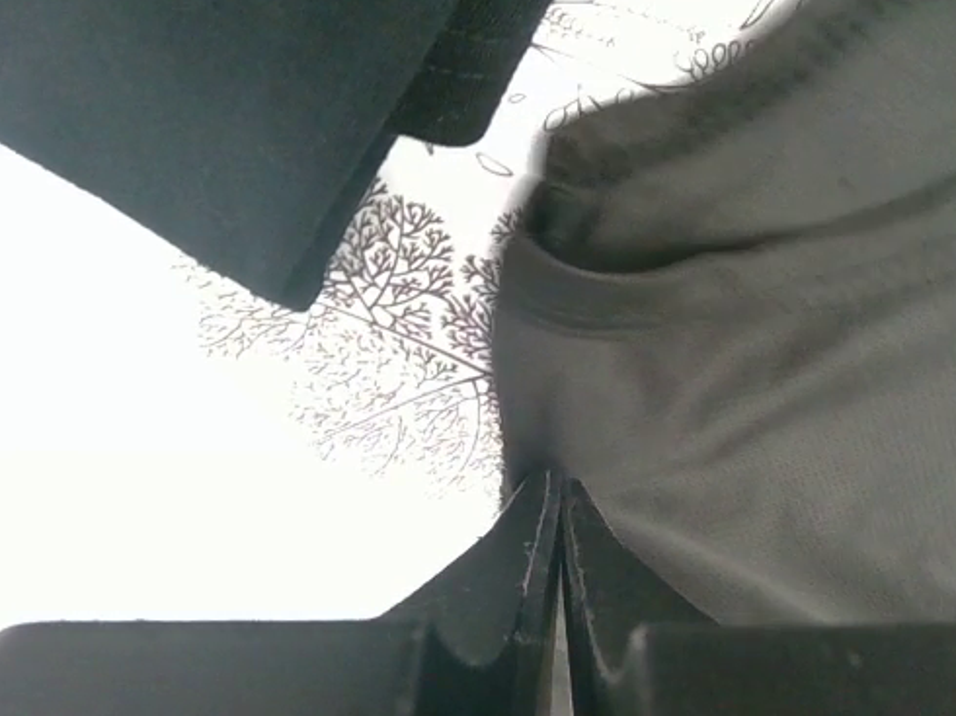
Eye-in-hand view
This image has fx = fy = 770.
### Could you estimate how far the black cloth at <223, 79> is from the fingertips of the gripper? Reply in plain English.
Distance from the claw tips to the black cloth at <223, 79> is estimated at 8.9 cm.

